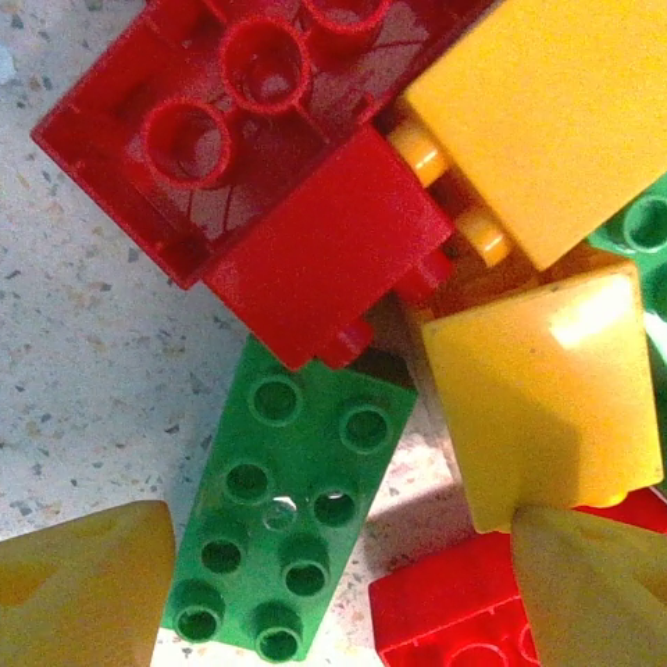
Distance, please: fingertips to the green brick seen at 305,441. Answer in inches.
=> 0.7 inches
